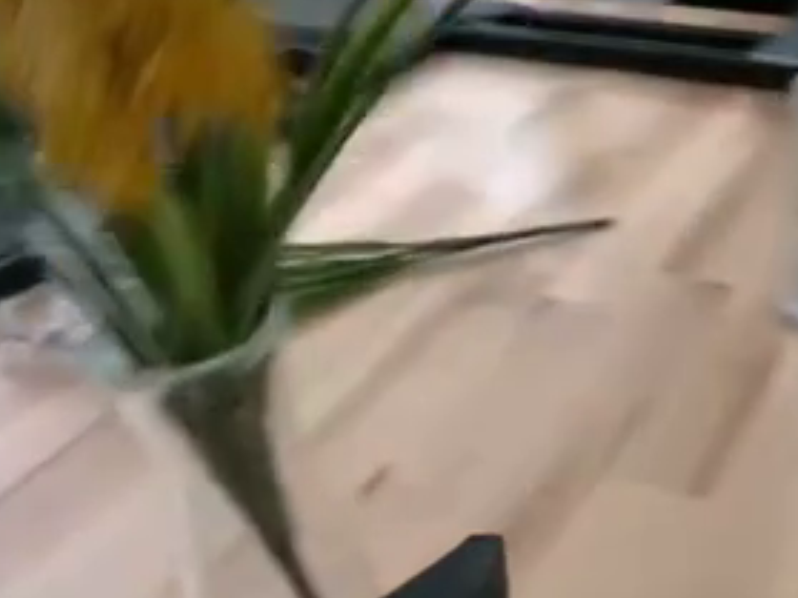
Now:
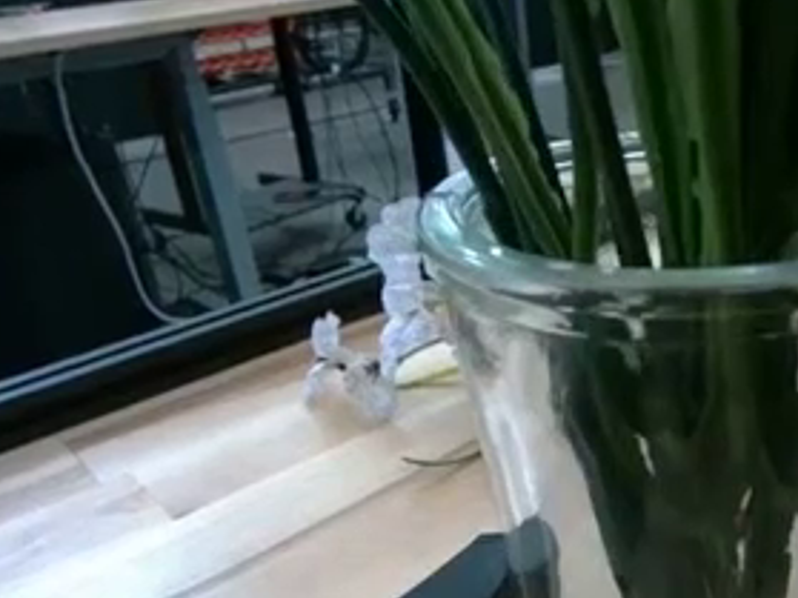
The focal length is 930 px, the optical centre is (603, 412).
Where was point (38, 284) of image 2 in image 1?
out of view
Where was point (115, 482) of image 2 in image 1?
out of view
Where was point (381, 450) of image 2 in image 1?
[77, 401]
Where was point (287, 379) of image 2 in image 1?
out of view
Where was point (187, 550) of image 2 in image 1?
out of view
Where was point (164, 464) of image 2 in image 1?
out of view
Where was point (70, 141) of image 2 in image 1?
out of view
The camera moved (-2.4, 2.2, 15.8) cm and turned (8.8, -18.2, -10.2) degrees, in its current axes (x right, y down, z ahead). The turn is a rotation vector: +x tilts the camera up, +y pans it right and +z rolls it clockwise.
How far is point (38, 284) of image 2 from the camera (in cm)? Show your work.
In image 1: out of view, so can't triangulate
Depth ~ 205.9 cm
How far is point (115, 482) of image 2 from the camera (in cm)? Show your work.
In image 1: out of view, so can't triangulate
Depth ~ 32.1 cm
